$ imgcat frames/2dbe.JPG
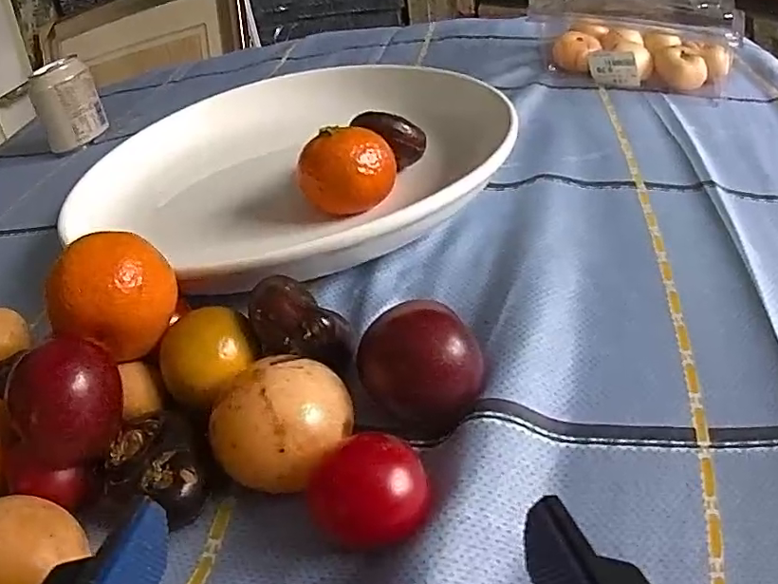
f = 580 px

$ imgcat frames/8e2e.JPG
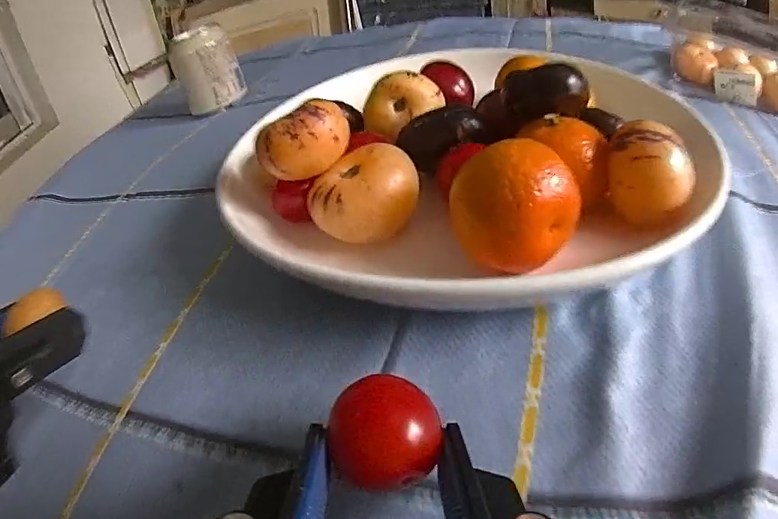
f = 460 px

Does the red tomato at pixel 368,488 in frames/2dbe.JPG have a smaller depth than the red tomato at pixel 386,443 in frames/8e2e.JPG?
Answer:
no
